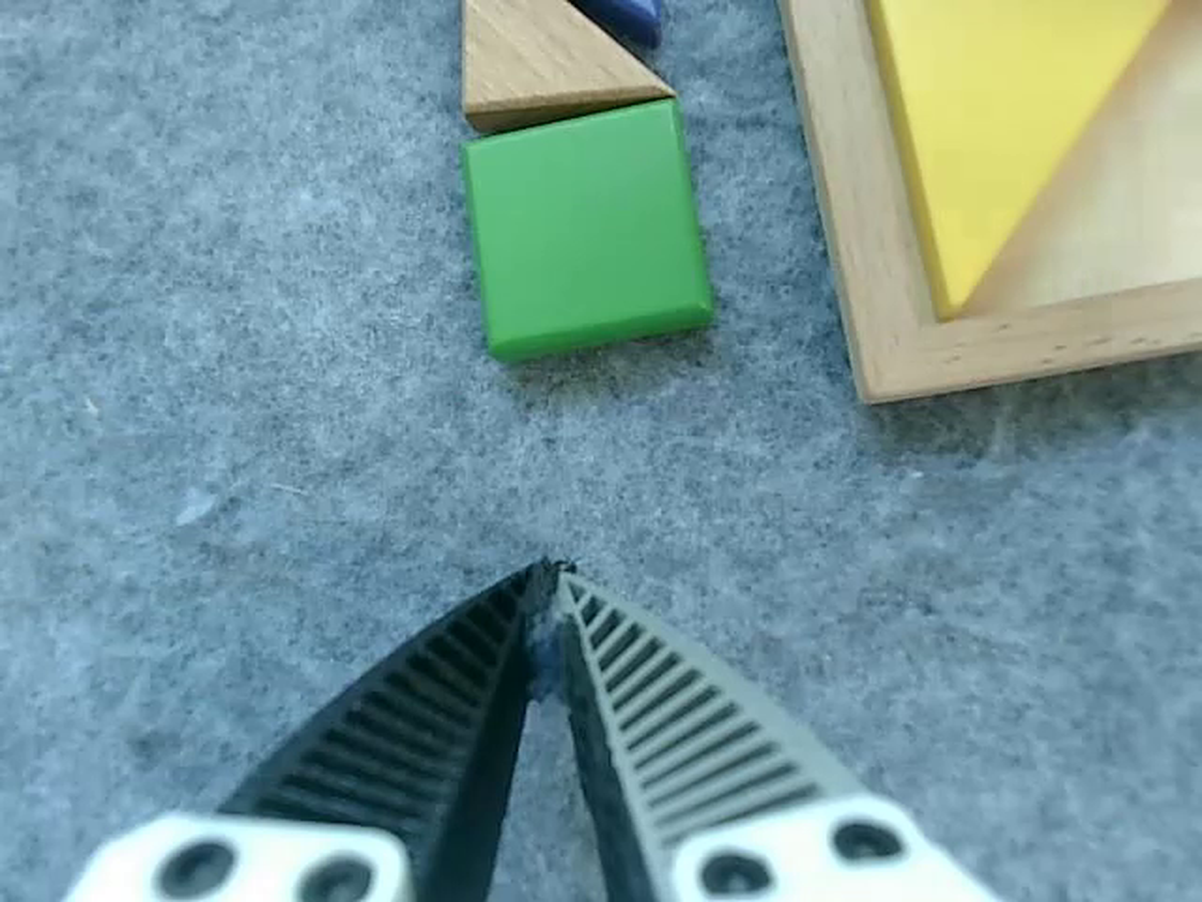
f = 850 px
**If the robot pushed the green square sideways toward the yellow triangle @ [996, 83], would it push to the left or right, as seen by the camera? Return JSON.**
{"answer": "right"}

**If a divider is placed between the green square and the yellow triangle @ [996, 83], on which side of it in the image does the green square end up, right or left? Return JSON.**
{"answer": "left"}

